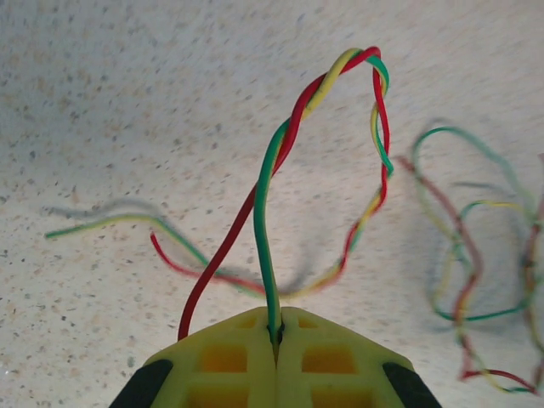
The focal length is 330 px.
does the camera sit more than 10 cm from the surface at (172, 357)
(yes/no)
no
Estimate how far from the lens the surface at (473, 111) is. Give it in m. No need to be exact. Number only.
0.29
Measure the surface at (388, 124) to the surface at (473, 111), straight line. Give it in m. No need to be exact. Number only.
0.10
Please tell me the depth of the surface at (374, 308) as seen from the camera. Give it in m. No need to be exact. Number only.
0.24
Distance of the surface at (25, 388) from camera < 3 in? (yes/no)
no
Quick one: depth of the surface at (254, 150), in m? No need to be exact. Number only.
0.21
